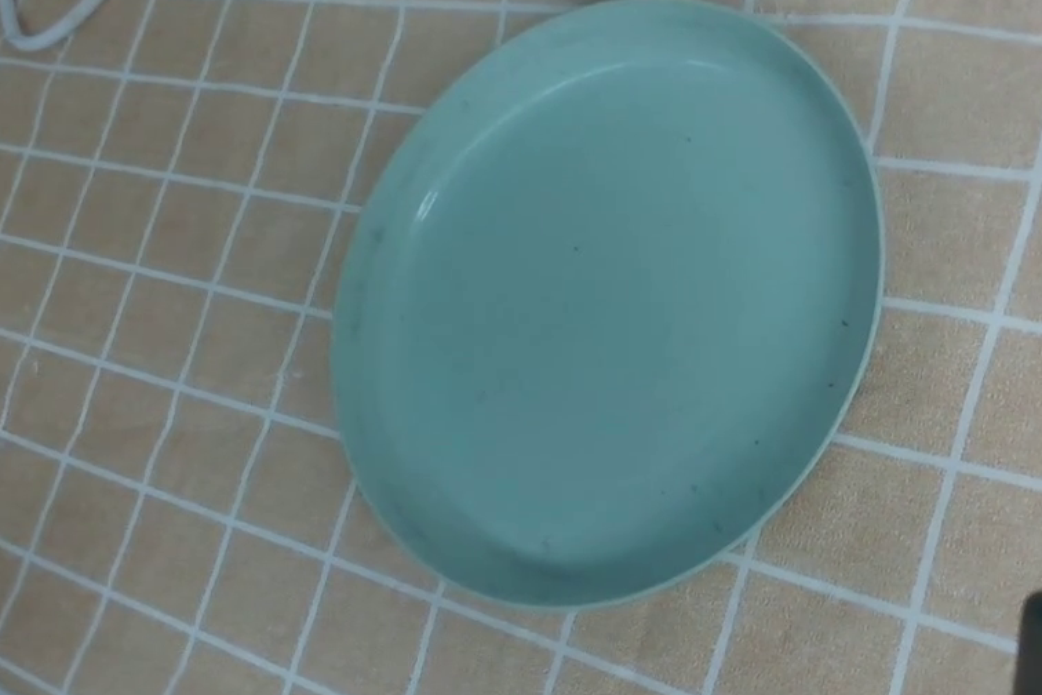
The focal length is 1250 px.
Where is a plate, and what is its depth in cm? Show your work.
Location: (605, 306)
Endpoints: (453, 581), (762, 25)
Span in pixels = sqrt((762 - 453)^2 + (581 - 25)^2) = 636 px
Physical span ≈ 18.8 cm
Depth = focal length * physical span / span in pixels = 1250 * 18.8 / 636 = 36.9 cm
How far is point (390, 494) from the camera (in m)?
0.397
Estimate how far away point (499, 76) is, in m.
0.410
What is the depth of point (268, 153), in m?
0.482
